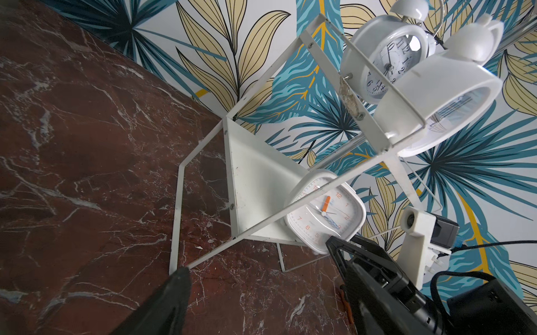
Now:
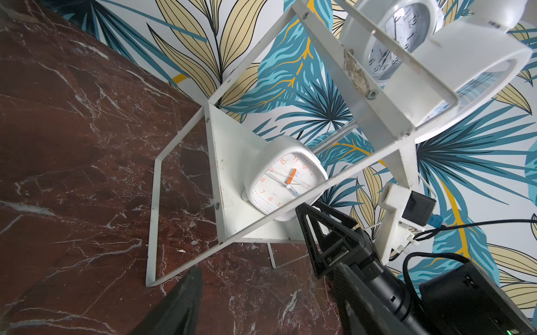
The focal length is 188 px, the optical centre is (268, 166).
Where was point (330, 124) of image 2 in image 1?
[342, 134]
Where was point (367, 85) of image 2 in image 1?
[357, 108]
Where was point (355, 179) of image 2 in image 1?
[368, 189]
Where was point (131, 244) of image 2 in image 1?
[158, 238]
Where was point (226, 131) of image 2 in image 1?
[242, 142]
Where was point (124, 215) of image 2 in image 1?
[152, 213]
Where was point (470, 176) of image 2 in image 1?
[490, 189]
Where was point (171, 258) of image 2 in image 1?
[190, 253]
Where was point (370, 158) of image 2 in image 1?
[358, 169]
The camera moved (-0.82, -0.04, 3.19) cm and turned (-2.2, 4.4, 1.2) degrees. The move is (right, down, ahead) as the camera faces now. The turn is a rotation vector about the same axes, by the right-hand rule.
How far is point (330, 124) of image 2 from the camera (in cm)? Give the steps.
Same point in image 1: (342, 134)
Lens distortion: small
Corrected for the turn = (342, 134) rotated by (2.2, -4.4, -1.2) degrees = (326, 126)
Disparity in x = 326 - 330 = -4 px, too small to triangulate
Depth by eye ~ 88.7 cm
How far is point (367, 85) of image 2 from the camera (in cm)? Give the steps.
Same point in image 1: (357, 108)
Lens distortion: small
Corrected for the turn = (357, 108) rotated by (2.2, -4.4, -1.2) degrees = (340, 100)
Disparity in x = 340 - 367 = -27 px
Pixels from centre = 340 - 268 = 72 px
Depth = (focal length * move right - pixels from centre * move ahead) / disparity = (188 * (-0.82) - 72 * 3.19) / (-27) = (-154.16 - 229.68) / (-27) = -383.84 / (-27) = 14.2 cm
